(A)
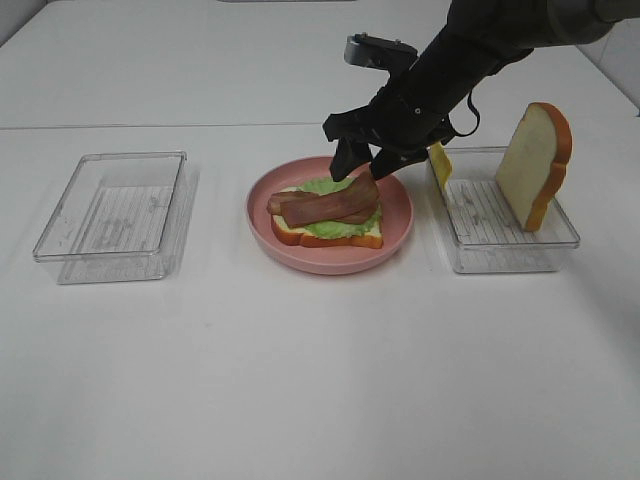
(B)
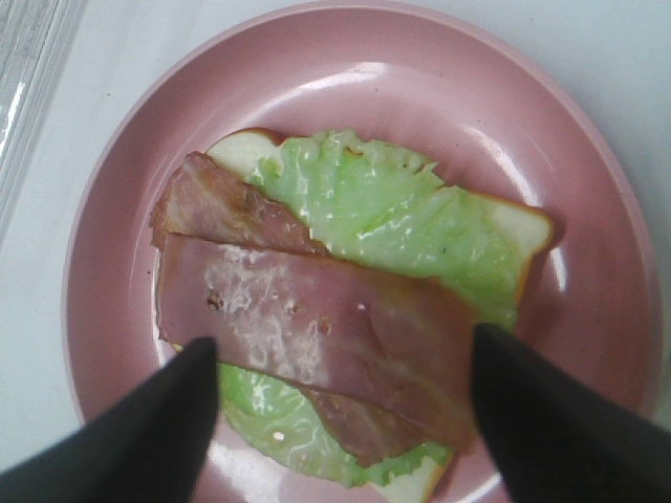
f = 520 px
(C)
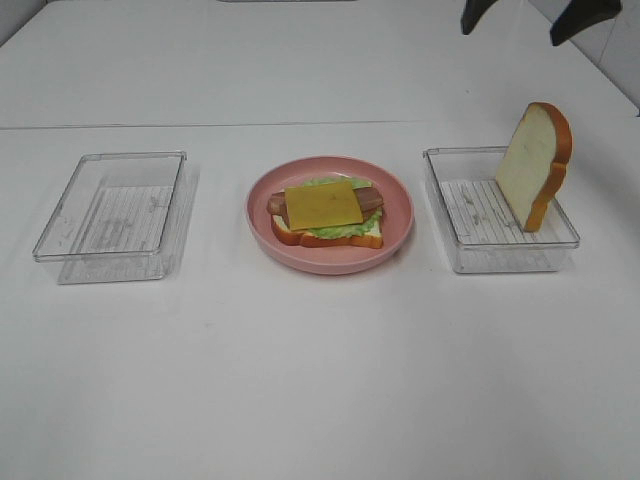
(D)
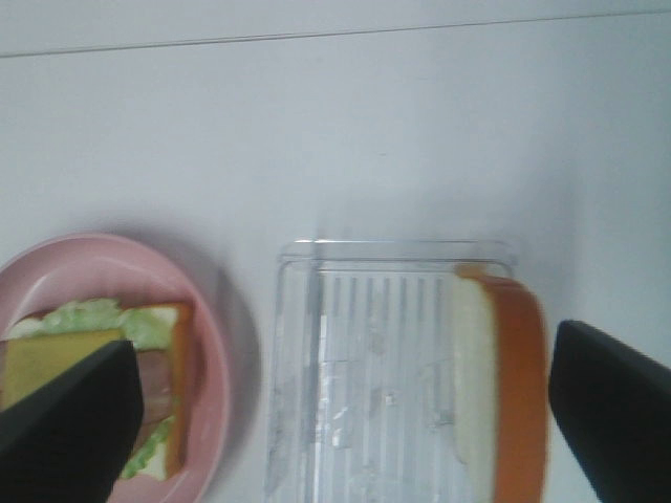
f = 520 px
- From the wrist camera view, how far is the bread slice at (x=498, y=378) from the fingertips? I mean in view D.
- 10.4cm.
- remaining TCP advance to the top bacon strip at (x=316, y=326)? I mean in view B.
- 5.1cm.
